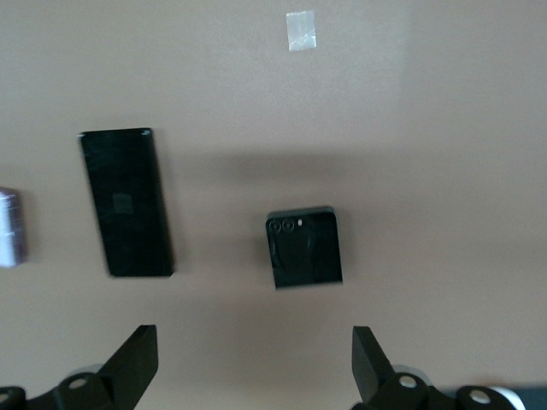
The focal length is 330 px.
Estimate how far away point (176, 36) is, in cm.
29.5
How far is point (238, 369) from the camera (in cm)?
40.1
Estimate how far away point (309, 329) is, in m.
0.379
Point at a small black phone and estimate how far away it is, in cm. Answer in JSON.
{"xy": [120, 158], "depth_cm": 32.3}
